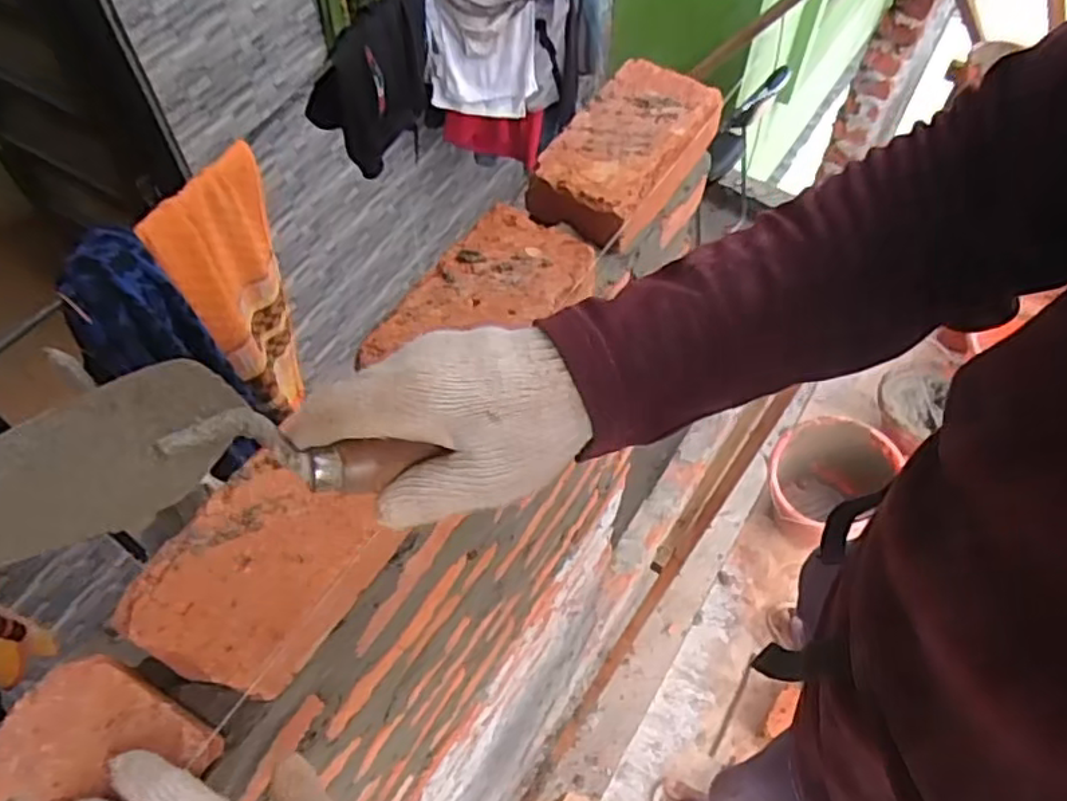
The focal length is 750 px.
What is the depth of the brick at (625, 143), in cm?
67.3
